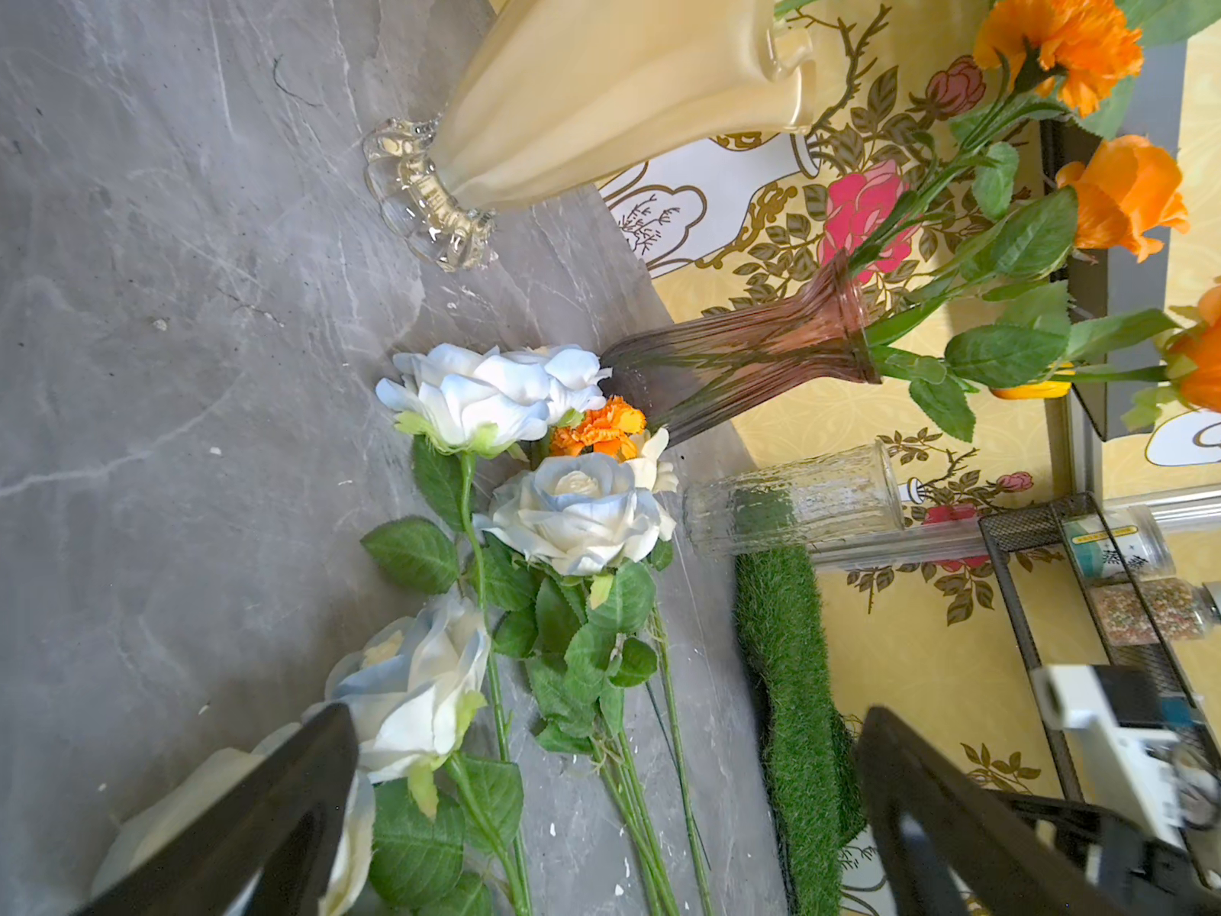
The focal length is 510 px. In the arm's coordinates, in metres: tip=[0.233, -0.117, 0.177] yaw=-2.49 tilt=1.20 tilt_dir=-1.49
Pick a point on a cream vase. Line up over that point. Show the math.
Cream vase: pixel (598, 104)
Spot straight below the gripper: (217, 717)
Gap right in the picture ≈ 0.038 m
Gap up in the picture ≈ 0.241 m
Picture right, in the arm's axes = (cos(yaw), sin(yaw)) = (cos(-2.49), sin(-2.49)) = (-0.795, -0.606)
Picture up, in the arm's axes = (-sin(yaw), cos(yaw)) = (0.606, -0.795)
Move = gap right × picture right + gap up × picture up = 0.038 × (-0.795, -0.606) + 0.241 × (0.606, -0.795) = (0.116, -0.215) m
Goal = tip + move = (0.233, -0.117) + (0.116, -0.215) = (0.349, -0.332) m
Distance to move = √(0.116² + (-0.215)²) = 0.244 m
Lined up before the move (within 0.02 m)? 0.244 ≥ 0.02, so no
